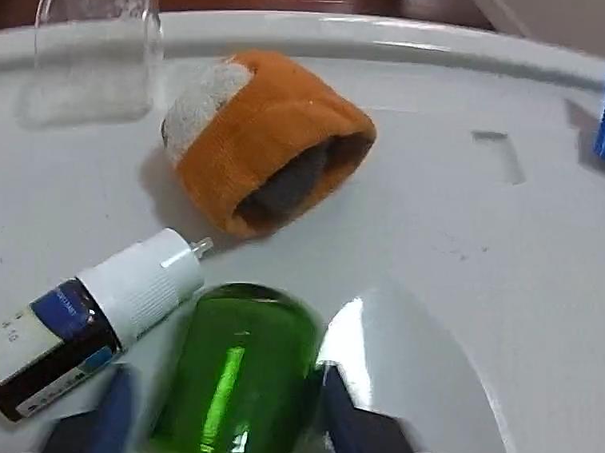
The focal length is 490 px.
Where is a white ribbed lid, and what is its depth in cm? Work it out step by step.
Location: (144, 283)
Opposite edges: (134, 244), (175, 308)
Apparent span = sqrt((175 - 134)^2 + (308 - 244)^2) = 76 px
True span ≈ 1.9 cm
Distance = focal length * true span / apparent span = 490 * 1.9 / 76 = 12.2 cm
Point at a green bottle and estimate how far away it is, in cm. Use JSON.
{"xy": [241, 387], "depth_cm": 10.6}
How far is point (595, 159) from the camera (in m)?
0.169
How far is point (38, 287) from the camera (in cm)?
13.6
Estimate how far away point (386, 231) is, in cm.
14.9
